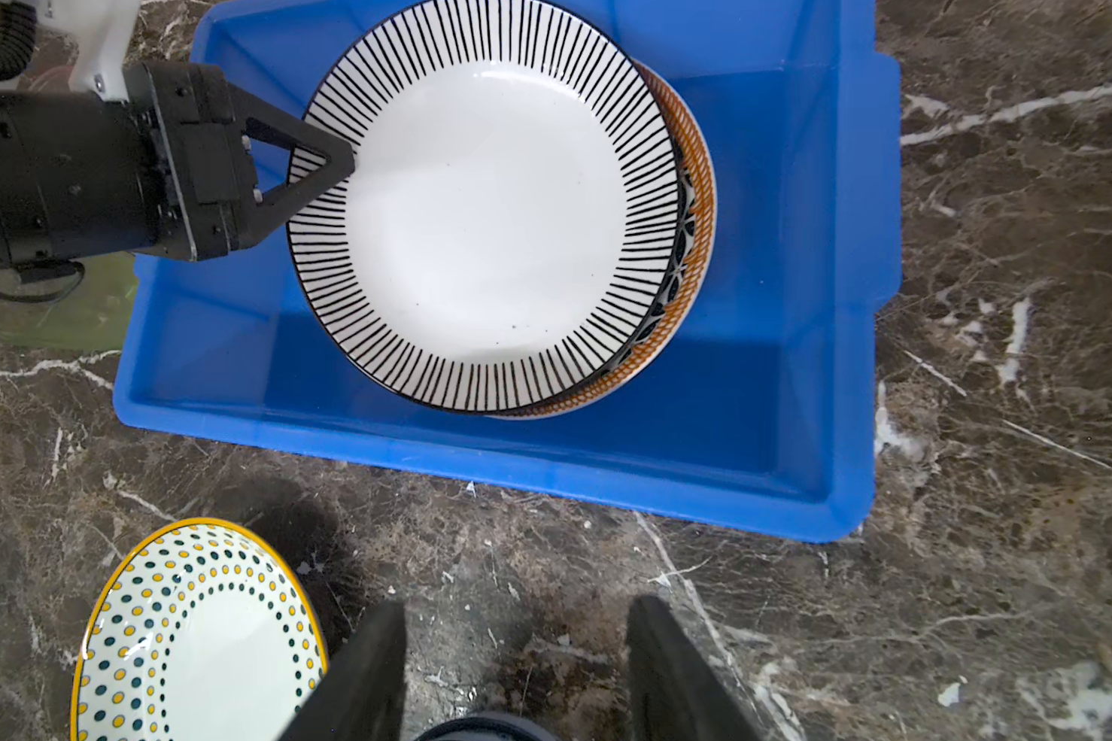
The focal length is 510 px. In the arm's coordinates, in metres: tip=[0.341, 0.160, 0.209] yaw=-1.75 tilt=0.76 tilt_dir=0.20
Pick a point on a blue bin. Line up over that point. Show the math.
Blue bin: at (576, 486)
Going straight down, the gripper lands at: (634, 519)
Offset right in the picture ≈ -0.010 m
Offset up in the picture ≈ 0.020 m
Picture right, in the arm's axes = (cos(yaw), sin(yaw)) = (cos(-1.75), sin(-1.75)) = (-0.178, -0.984)
Picture up, in the arm's axes = (-sin(yaw), cos(yaw)) = (0.984, -0.178)
Move = offset right · picture right + offset up · picture up = -0.010 · (-0.178, -0.984) + 0.020 · (0.984, -0.178) = (0.021, 0.006) m
Target = tip + move = (0.341, 0.160) + (0.021, 0.006) = (0.362, 0.166) m
Distance to move = √(0.021² + 0.006²) = 0.022 m
Already lined up (within 0.02 m)? 0.022 ≥ 0.02, so no
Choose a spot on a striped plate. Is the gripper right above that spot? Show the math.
Striped plate: at (492, 204)
Going straight down, the gripper lands at: (634, 519)
Offset right in the picture ≈ -0.061 m
Offset up in the picture ≈ 0.160 m
Picture right, in the arm's axes = (cos(yaw), sin(yaw)) = (cos(-1.75), sin(-1.75)) = (-0.178, -0.984)
Picture up, in the arm's axes = (-sin(yaw), cos(yaw)) = (0.984, -0.178)
Move = offset right · picture right + offset up · picture up = -0.061 · (-0.178, -0.984) + 0.160 · (0.984, -0.178) = (0.168, 0.032) m
Target = tip + move = (0.341, 0.160) + (0.168, 0.032) = (0.509, 0.192) m
Distance to move = √(0.168² + 0.032²) = 0.171 m
Lined up (within 0.02 m)? 0.171 ≥ 0.02, so no
